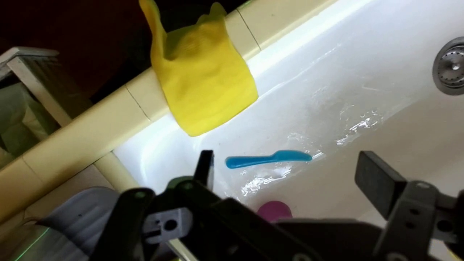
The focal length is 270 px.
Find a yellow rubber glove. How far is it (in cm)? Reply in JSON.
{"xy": [206, 83], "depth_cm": 31.2}
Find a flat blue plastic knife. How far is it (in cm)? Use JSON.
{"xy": [268, 158], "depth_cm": 53.9}
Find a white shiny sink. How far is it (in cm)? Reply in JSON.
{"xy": [348, 91], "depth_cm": 51.8}
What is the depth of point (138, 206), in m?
0.100
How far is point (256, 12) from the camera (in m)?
0.297
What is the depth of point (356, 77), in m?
0.512
